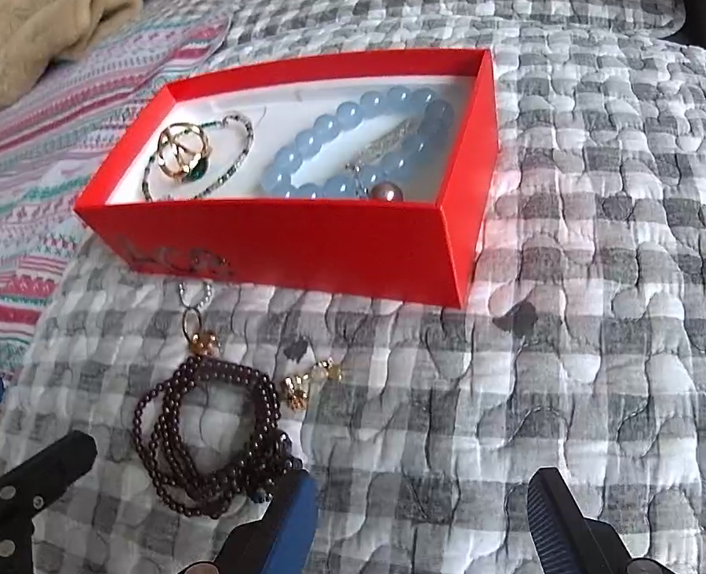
Measured in 3D, the distance from the spot at (221, 471) to the spot at (463, 226) is 5.0 in.
The picture puts the spot at (372, 477) at a depth of 6.0 in.
In this image, the depth of the spot at (540, 451) is roughly 5.5 in.
